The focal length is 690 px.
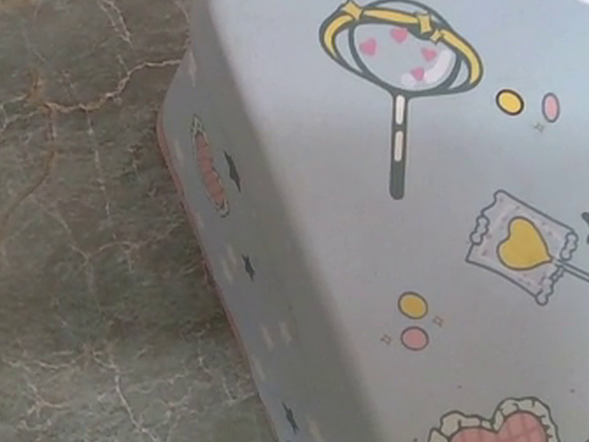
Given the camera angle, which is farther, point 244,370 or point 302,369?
point 244,370

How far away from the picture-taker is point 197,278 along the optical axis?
157 millimetres

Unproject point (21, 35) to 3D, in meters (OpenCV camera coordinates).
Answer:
(-0.060, -0.041, 0.151)

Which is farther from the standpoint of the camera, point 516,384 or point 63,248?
point 63,248

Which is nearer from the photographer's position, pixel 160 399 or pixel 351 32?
pixel 351 32

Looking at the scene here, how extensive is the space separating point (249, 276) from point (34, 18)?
8.0 cm

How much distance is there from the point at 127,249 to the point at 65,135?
0.094 feet

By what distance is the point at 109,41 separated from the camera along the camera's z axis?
0.514 ft

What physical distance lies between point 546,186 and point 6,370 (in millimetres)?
111

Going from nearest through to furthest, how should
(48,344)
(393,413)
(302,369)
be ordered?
(393,413) < (302,369) < (48,344)

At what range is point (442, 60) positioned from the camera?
9.6 cm

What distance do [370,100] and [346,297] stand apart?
26 mm

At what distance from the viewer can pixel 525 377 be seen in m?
0.094

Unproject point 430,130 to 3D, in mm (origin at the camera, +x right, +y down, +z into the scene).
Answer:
(18, -12, 94)

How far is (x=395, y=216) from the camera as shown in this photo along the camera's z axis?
0.302 ft

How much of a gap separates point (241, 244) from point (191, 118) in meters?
0.023

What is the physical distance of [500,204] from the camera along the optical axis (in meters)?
0.096

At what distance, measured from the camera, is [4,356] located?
141 mm

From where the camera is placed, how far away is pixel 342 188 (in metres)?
0.090

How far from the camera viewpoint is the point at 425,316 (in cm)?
9.2

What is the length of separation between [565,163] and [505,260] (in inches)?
0.64

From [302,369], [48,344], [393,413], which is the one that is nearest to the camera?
[393,413]

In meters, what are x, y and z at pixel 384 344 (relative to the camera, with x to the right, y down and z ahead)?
(0.012, 0.016, 0.090)
